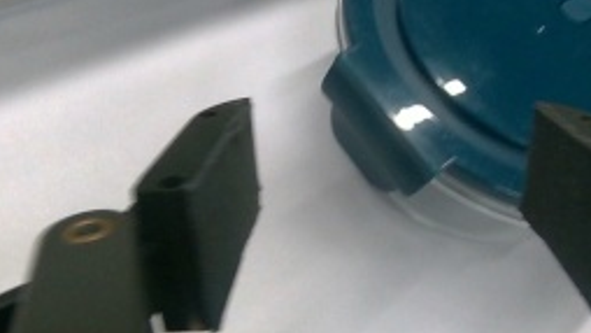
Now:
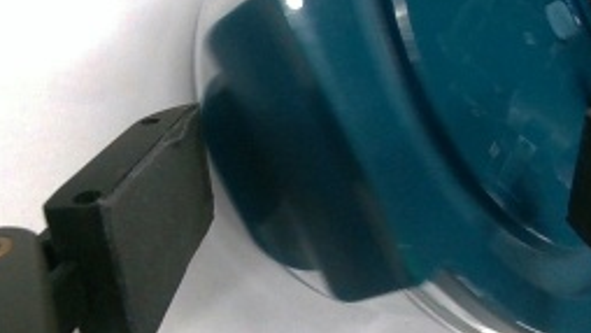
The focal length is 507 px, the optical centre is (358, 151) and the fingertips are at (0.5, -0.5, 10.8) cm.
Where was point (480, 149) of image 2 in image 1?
[504, 120]
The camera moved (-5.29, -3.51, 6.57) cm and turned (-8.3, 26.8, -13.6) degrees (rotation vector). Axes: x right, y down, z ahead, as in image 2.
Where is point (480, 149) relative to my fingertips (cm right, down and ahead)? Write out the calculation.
Match in image 1: (504, 120)
Lens distortion: small
Without the rotation = (504, 120) rotated by (8.3, -26.8, 13.6) degrees = (276, 53)
Parallax in x = 276 - 480 = -204 px
Pixels from centre = 276 - 358 = -82 px
Depth = (focal length * move right - pixels from centre * move ahead) / parallax = (507 * (-5.29) - (-82) * 6.57) / (-204) = (-2682.03 - (-538.74)) / (-204) = -2143.29 / (-204) = 10.5 cm
Right of the camera = (x - centre x) * depth / focal length = (480 - 358) * 10.5 / 507 = 2.5 cm
Down from the camera = (y - centre y) * depth / focal length = (149 - 151) * 10.5 / 507 = 0.0 cm
Offset = (right, down, depth) - fingertips = (2.5, 0.0, 10.5) - (0.5, -0.5, 10.8) = (2.0, 0.5, -0.3) cm
Would the fingertips close on that exact spot? maybe
